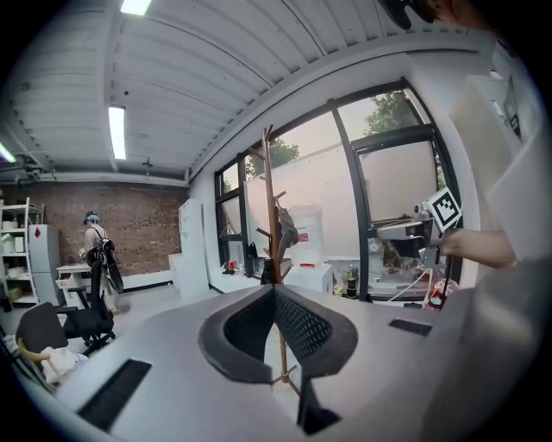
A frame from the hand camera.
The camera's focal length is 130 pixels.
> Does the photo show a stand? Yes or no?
Yes.
